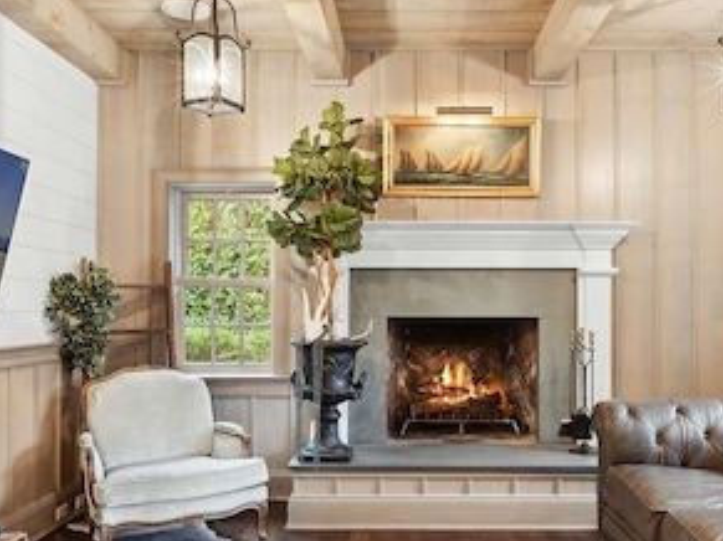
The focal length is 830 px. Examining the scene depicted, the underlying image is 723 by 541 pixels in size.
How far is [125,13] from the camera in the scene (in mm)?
4639

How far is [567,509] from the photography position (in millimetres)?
4443

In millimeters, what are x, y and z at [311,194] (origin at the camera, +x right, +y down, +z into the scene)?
(-268, -419, 4624)

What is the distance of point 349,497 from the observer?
4.53 m

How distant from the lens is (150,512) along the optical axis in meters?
3.90

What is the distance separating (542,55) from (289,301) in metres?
2.13

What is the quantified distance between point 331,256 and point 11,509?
208cm

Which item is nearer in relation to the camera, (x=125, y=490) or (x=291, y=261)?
(x=125, y=490)

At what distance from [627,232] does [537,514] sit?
1.77 metres

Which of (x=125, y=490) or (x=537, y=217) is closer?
(x=125, y=490)

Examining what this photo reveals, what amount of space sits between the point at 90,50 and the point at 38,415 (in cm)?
200

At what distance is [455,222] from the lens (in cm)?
502

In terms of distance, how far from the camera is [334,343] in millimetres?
4579

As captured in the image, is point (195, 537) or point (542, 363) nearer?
point (195, 537)

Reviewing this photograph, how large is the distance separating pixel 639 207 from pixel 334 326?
2044 millimetres

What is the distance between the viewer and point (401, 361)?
537 centimetres

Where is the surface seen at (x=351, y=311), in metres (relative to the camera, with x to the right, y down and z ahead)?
(-0.05, 0.26, 5.19)

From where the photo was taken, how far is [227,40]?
155 inches

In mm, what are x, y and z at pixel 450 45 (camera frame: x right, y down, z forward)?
(561, -1387, 5095)

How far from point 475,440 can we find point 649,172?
6.60ft

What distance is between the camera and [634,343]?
5053mm
